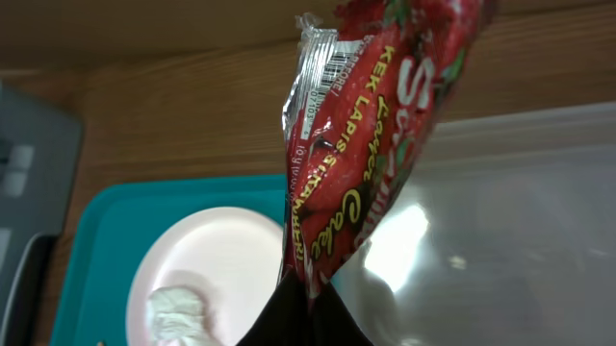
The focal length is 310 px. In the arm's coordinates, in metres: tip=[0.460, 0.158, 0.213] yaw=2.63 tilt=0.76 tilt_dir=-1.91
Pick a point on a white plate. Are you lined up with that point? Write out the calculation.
White plate: at (215, 255)
Spot straight below the gripper: (343, 279)
Offset right in the image ≈ -0.132 m
Offset up in the image ≈ 0.023 m
Image right, in the arm's axes = (cos(yaw), sin(yaw)) = (cos(2.63), sin(2.63)) = (-0.872, 0.490)
Image up, in the arm's axes = (-sin(yaw), cos(yaw)) = (-0.490, -0.872)
Move = offset right · image right + offset up · image up = -0.132 · (-0.872, 0.490) + 0.023 · (-0.490, -0.872) = (0.104, -0.085) m
Target = tip + move = (0.460, 0.158) + (0.104, -0.085) = (0.564, 0.073) m
Distance to move = √(0.104² + (-0.085)²) = 0.134 m
Lined up (within 0.02 m)? 0.134 ≥ 0.02, so no
